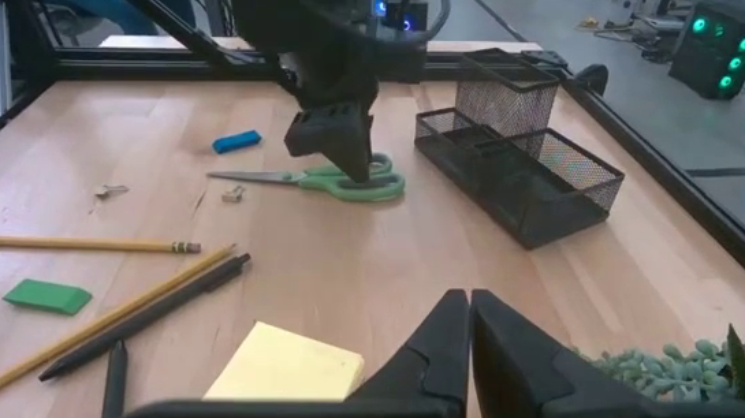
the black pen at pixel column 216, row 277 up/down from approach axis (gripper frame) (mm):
88 down
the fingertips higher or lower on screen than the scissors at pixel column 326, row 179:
lower
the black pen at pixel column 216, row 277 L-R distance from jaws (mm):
172 left
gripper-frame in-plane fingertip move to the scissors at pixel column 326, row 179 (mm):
114 left, 43 down
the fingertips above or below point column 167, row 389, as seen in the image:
above
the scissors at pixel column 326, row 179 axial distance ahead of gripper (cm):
33
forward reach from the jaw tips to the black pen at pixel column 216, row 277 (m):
0.21
